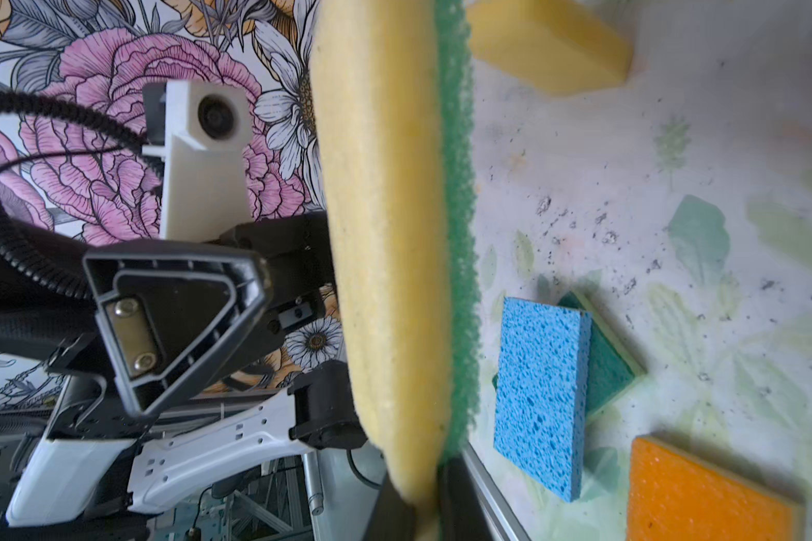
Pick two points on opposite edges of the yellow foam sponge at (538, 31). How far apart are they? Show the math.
Physical size ≈ 12.0 cm
Edge pixels: (477, 0), (626, 76)
Apparent size = √((626 - 477)² + (76 - 0)²) = 167 px
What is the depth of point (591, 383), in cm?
24.0
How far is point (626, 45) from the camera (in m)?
0.25
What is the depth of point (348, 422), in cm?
36.8
